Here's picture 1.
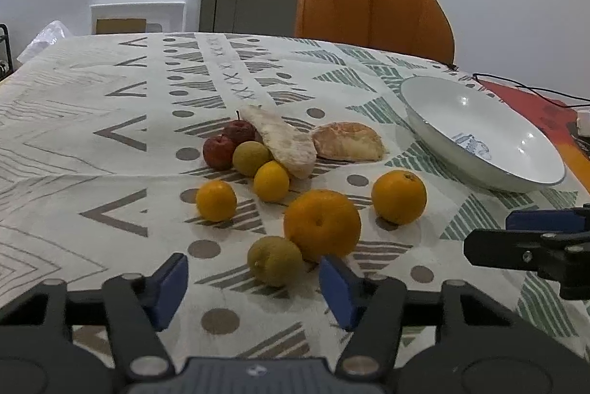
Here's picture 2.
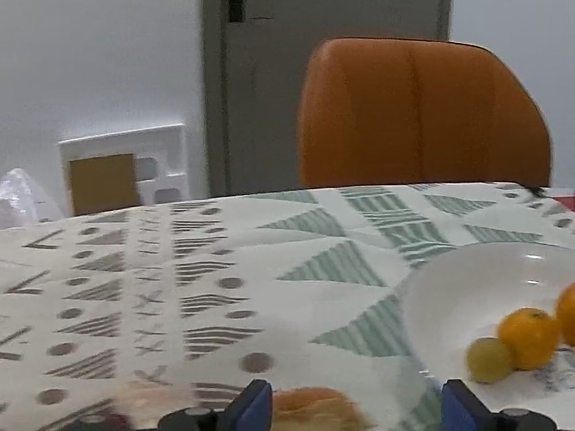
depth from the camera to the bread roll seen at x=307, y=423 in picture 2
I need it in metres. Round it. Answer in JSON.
{"answer_m": 0.23}
